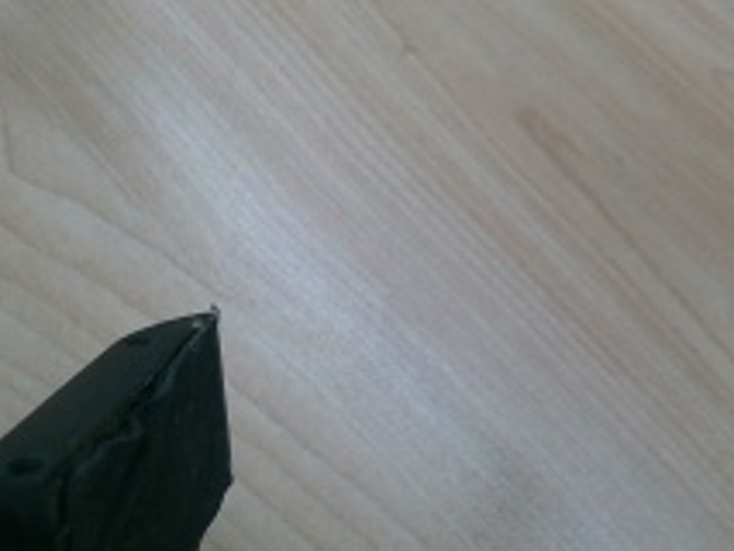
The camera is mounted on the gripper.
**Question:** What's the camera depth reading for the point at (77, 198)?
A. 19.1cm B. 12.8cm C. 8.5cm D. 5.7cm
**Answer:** A

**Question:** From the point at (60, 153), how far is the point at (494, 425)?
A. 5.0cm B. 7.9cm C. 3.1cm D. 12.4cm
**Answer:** D

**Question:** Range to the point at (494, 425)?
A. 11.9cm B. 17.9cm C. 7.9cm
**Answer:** B

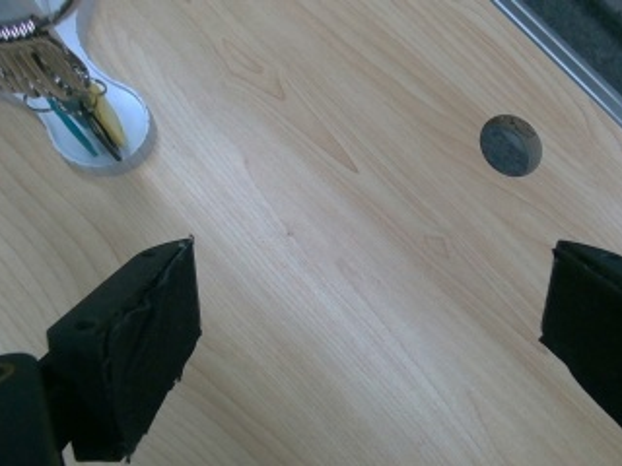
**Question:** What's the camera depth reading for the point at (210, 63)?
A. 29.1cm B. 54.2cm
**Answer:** A

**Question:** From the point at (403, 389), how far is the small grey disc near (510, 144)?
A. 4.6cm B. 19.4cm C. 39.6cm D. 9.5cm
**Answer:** B

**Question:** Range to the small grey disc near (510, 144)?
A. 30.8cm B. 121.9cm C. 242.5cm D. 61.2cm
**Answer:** A

